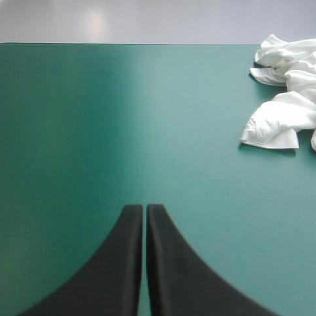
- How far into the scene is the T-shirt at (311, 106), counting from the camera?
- 18.4 inches
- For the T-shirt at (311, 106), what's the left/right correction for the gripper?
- 9.5 inches right
